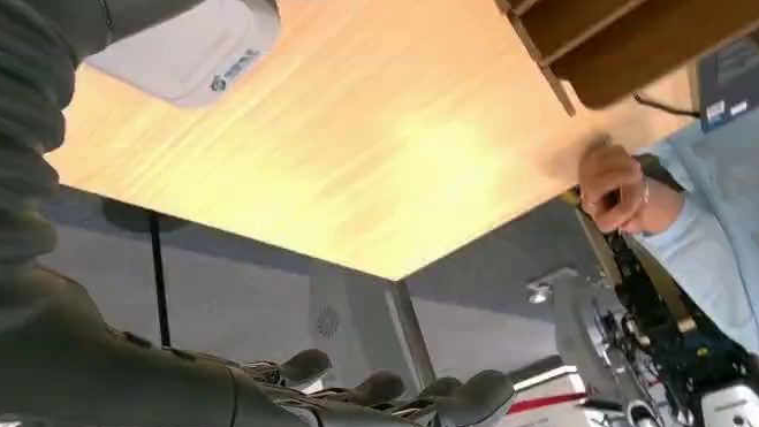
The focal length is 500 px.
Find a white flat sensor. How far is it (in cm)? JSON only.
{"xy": [187, 45], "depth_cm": 25.7}
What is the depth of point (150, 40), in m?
0.248
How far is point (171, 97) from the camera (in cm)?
28.5
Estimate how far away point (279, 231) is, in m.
0.510
